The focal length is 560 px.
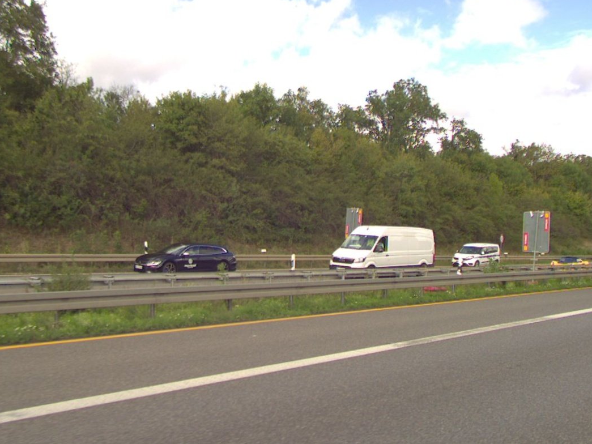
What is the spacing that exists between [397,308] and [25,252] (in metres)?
15.2

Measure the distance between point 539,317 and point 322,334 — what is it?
591 centimetres

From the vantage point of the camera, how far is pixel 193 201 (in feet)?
106

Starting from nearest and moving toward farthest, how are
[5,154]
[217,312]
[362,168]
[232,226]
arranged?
[217,312]
[5,154]
[232,226]
[362,168]

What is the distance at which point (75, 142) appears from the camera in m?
27.6

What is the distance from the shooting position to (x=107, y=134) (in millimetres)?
28565

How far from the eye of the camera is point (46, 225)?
2540 cm

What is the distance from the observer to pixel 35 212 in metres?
24.8

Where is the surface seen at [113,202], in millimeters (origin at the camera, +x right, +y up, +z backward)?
(-9562, 988, -28571)

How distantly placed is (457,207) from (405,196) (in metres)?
8.03

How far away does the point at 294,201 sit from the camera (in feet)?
127

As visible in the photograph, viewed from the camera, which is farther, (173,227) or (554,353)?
(173,227)

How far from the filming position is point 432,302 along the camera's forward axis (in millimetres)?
16798

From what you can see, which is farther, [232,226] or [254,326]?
[232,226]

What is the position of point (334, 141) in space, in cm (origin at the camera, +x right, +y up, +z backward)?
(303, 634, -4740)

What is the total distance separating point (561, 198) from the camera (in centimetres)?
8079

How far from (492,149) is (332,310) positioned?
7225cm

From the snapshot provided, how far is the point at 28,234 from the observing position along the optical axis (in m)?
24.4

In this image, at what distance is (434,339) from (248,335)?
10.2ft

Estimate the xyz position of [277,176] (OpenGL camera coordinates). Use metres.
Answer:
(-1.31, 2.95, -38.92)

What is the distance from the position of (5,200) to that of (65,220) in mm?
2752

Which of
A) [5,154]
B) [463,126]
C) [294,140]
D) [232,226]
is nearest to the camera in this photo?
[5,154]

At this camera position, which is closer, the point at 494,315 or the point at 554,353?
the point at 554,353
